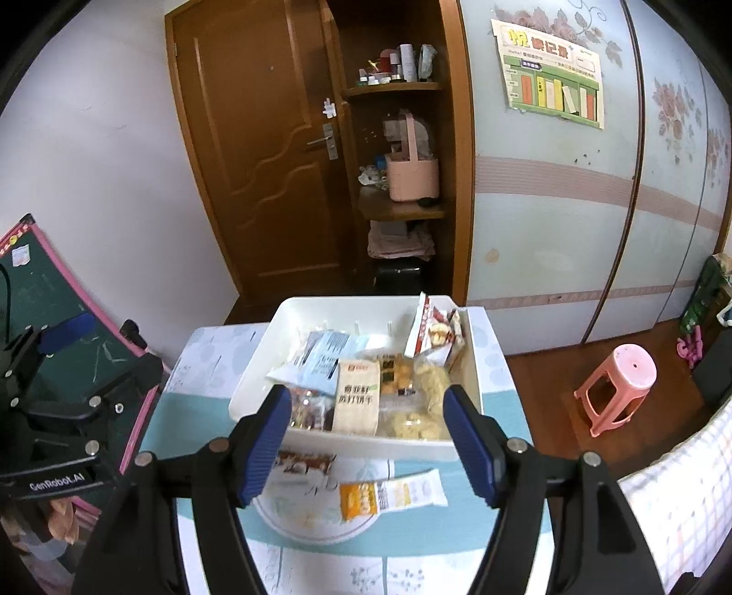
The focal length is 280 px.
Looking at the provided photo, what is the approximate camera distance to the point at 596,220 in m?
0.732

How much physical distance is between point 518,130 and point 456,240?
0.407 meters

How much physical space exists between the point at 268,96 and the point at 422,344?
138.1cm

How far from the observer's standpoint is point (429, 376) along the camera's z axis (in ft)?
1.198

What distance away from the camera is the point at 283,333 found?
0.467m

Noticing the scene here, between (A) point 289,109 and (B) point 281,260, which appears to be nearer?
(A) point 289,109

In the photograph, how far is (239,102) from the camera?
990mm

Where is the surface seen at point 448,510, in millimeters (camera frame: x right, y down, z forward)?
(98, 235, 267)

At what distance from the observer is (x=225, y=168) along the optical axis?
122.5 centimetres

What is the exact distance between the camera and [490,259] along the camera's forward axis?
87.8 cm

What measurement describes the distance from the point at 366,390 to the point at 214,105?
1.547 m

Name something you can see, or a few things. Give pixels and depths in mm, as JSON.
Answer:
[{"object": "bin", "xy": [256, 366], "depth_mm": 384}, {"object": "table", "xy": [206, 412], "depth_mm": 413}, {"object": "plate", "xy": [297, 521], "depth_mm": 273}]

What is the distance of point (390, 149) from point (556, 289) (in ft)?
3.213

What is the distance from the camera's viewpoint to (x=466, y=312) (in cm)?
40.5

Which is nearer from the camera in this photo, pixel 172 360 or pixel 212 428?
pixel 212 428

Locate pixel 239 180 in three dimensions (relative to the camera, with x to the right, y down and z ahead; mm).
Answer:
(-692, -730, 1280)

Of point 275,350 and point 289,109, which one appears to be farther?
point 289,109

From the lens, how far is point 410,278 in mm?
1191
